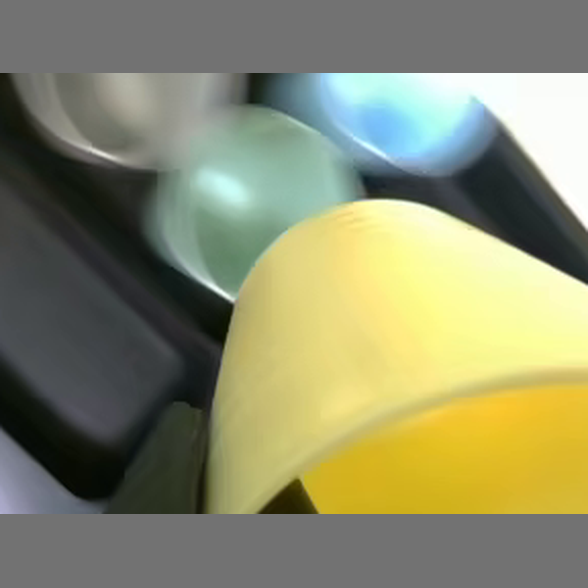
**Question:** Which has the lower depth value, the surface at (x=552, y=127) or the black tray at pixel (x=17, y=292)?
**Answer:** the black tray at pixel (x=17, y=292)

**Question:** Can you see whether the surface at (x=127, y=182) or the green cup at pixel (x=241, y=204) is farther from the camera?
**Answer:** the surface at (x=127, y=182)

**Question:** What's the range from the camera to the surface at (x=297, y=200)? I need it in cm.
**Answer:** 28.1cm

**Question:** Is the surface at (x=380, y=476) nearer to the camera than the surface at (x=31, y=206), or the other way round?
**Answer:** the surface at (x=380, y=476)

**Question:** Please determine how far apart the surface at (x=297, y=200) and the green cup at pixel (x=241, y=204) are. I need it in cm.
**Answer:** 2.4cm

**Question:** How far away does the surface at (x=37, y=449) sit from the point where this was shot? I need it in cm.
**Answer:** 30.2cm

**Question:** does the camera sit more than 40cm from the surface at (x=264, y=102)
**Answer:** no

